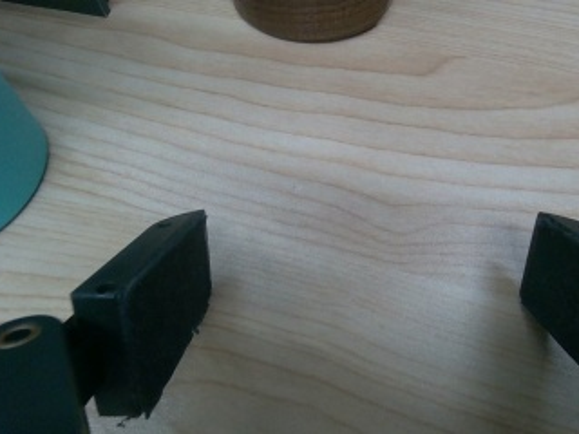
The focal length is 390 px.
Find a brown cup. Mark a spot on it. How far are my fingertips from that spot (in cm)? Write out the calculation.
Where the fingertips would meet: pixel (358, 239), depth: about 11.2 cm
Brown cup: pixel (297, 20), depth: about 13.7 cm
Forward = object depth - fingertip depth = 13.7 - 11.2 = 2.5 cm
Right of the fingertips: about -1.9 cm
Down from the fingertips: about -7.5 cm
Total distance = sqrt(forward^2 + right^2 + down^2) = sqrt(2.5^2 + (-1.9)^2 + (-7.5)^2) = 8.1 cm
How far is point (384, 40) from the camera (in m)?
0.145
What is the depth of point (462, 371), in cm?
9.2
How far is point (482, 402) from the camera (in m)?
0.089
